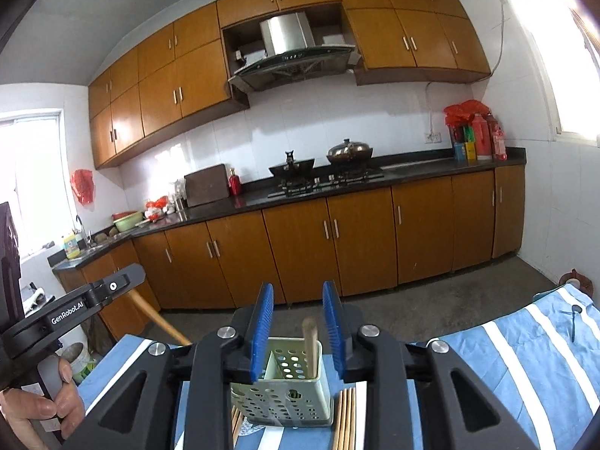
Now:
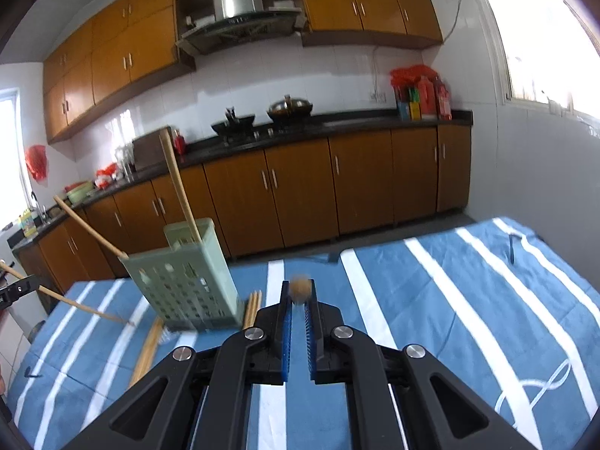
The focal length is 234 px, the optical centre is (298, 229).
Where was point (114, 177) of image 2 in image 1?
[165, 210]
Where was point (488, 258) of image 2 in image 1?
[554, 338]
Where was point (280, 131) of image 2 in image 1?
[340, 177]
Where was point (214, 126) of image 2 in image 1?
[272, 169]
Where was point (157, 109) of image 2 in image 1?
[209, 145]
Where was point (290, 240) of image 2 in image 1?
[348, 289]
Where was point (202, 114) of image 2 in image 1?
[257, 154]
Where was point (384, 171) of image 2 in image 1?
[444, 219]
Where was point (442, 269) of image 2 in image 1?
[516, 356]
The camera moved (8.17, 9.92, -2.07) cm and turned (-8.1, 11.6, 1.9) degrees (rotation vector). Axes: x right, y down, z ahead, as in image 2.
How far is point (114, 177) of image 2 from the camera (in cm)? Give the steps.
Match in image 1: (165, 210)
Lens distortion: too large to triangulate
Estimated depth: about 157.7 cm
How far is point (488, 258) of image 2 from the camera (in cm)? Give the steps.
Match in image 1: (554, 338)
Lens distortion: too large to triangulate
Estimated depth: about 31.3 cm
